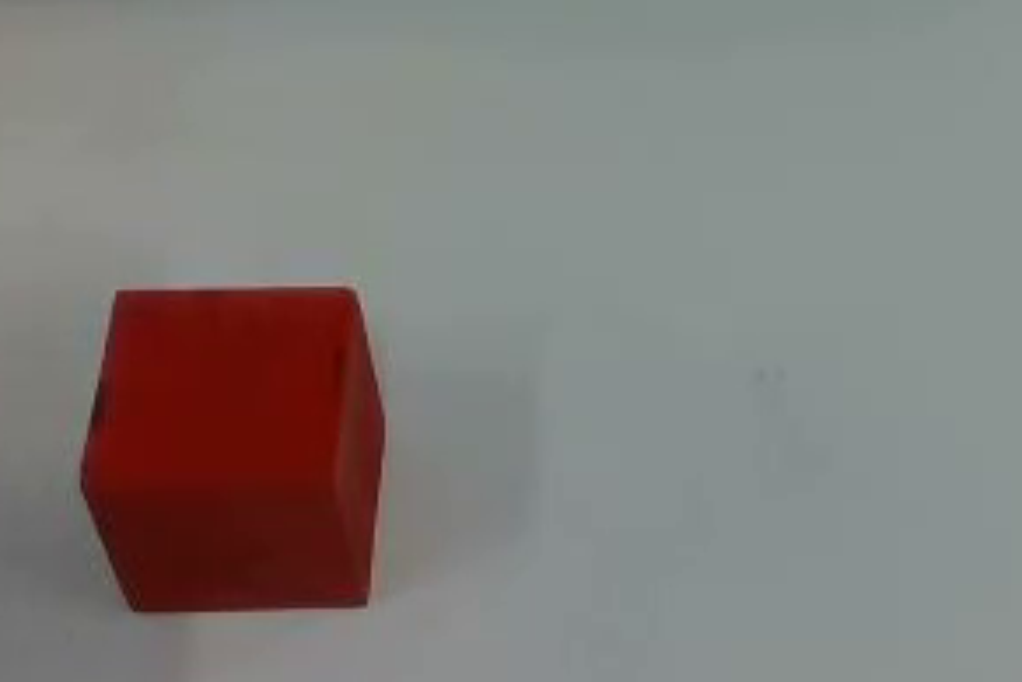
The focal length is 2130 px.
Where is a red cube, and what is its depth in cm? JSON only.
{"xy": [232, 442], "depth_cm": 40.6}
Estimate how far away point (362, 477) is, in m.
0.432
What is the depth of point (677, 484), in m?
0.462
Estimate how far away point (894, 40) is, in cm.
55.2
